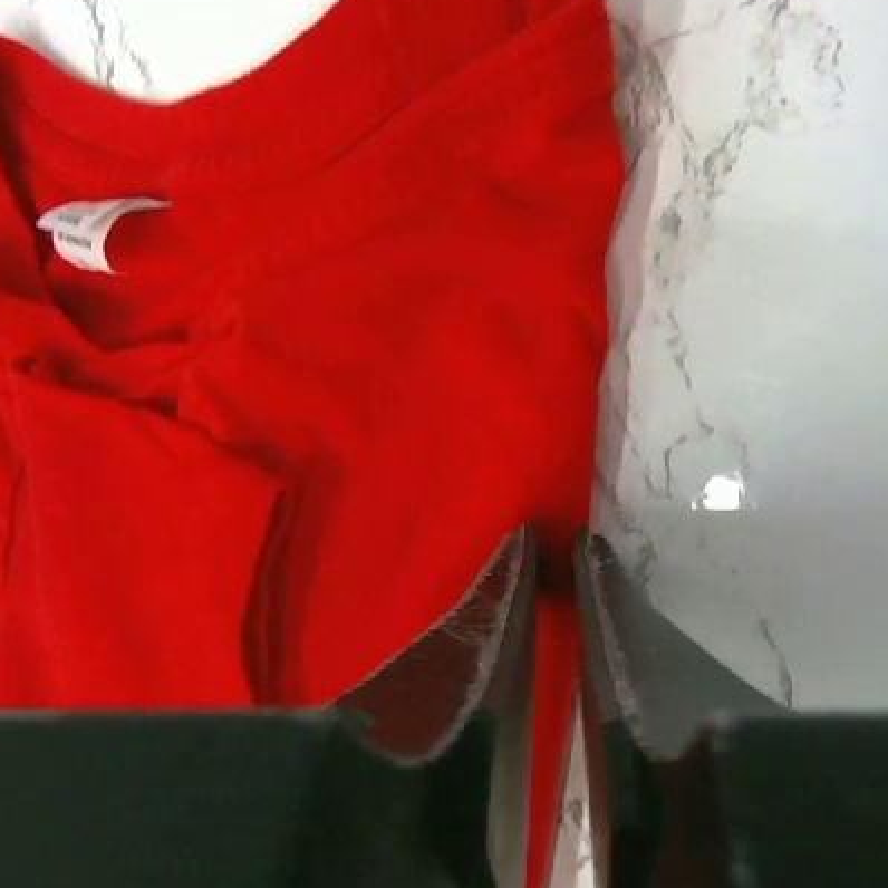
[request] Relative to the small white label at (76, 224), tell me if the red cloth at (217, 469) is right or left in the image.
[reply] right
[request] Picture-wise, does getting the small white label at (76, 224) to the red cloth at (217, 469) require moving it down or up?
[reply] down
